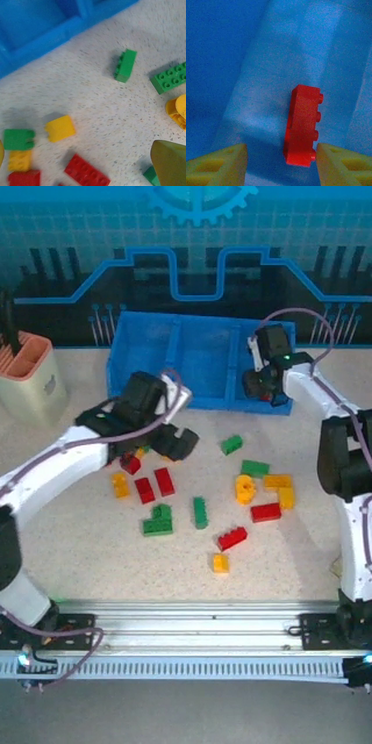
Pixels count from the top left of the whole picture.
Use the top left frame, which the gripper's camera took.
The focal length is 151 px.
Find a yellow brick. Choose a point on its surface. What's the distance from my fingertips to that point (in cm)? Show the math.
Where the fingertips would meet: at (75, 148), depth ≈ 9.3 cm
Yellow brick: at (61, 128), depth ≈ 22.8 cm
Ahead = object depth - fingertip depth = 22.8 - 9.3 = 13.5 cm
Right of the fingertips ≈ -2.1 cm
Down from the fingertips ≈ 2.0 cm
Distance = √(ahead² + right² + down²) = √(13.5² + (-2.1)² + 2.0²) = 13.8 cm
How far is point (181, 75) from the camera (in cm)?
24.6
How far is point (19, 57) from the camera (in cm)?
24.4
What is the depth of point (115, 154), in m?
0.24
